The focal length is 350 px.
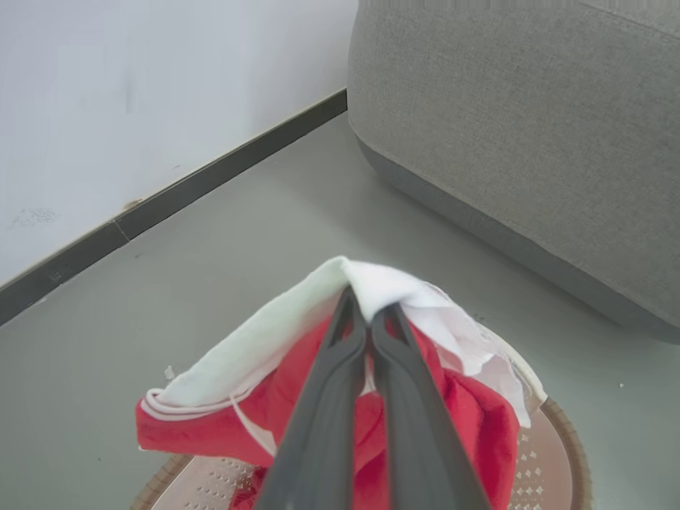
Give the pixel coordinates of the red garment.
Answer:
[482,426]

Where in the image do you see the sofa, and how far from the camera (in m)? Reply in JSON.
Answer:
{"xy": [596, 163], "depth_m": 0.276}

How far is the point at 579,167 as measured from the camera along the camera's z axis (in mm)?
287

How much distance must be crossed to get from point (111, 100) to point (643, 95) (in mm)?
561

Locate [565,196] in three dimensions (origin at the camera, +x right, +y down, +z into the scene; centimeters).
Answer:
(21.9, -5.7, 31.3)

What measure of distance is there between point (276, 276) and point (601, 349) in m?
0.448

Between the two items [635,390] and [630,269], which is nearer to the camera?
[630,269]

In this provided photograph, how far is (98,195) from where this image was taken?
502 millimetres

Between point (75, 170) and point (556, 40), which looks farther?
point (75, 170)

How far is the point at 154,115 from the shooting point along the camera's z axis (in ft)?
1.611

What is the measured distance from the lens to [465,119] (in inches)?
13.66

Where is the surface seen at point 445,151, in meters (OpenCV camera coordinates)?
(0.123, -0.121, 0.393)

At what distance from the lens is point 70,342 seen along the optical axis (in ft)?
1.543

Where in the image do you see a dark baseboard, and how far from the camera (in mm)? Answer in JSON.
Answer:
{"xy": [134, 219], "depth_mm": 557}

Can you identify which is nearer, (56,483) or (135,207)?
(56,483)

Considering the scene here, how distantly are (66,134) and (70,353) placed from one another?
0.272 metres

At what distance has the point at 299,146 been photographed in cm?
68.9

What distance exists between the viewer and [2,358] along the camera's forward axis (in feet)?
1.517

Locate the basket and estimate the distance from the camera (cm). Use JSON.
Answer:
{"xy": [559, 460], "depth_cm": 22.7}

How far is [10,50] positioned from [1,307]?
328 mm

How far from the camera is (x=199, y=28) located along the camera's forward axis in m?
0.462
